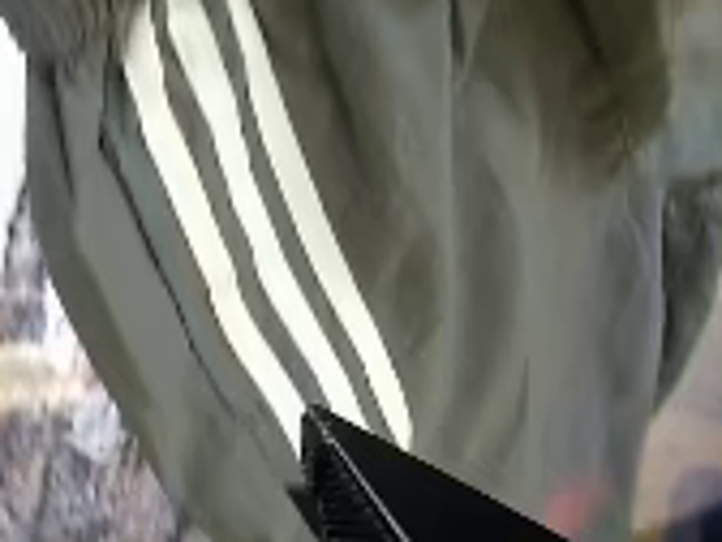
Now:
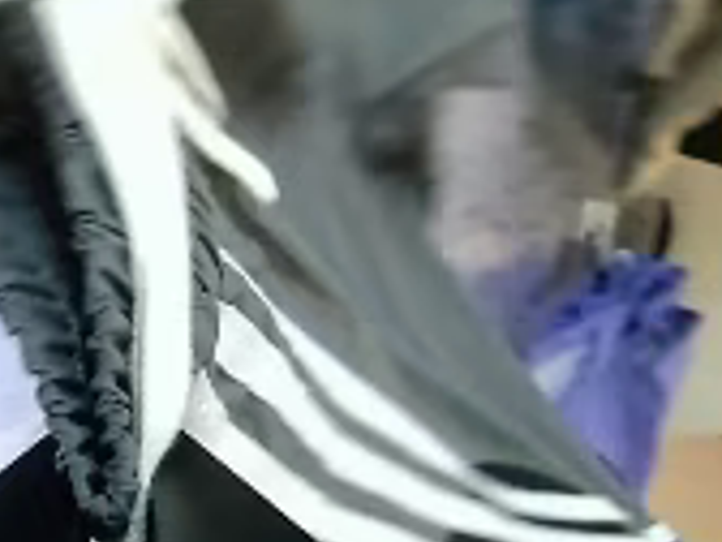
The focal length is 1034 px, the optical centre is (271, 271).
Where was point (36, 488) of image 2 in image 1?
on the gripper
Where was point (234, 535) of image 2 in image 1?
on the gripper
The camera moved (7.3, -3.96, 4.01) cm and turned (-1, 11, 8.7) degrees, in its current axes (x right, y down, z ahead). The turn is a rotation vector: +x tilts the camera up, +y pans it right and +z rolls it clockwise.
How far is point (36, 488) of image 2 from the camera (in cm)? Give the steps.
In image 1: it moves with the camera, so can't triangulate
Estimated depth ≈ 12.8 cm
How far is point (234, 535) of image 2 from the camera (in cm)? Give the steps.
In image 1: it moves with the camera, so can't triangulate
Estimated depth ≈ 11.5 cm
